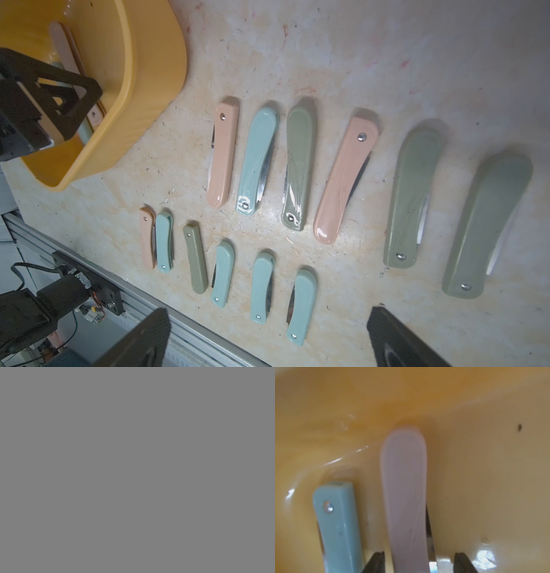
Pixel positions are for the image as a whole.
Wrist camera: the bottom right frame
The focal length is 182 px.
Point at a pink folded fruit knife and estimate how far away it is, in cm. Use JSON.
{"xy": [404, 496], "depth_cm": 8.8}
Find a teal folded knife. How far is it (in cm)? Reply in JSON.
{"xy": [339, 530], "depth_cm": 9.2}
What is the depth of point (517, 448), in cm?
8.5
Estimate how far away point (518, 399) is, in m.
0.082
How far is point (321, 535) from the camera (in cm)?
9.4
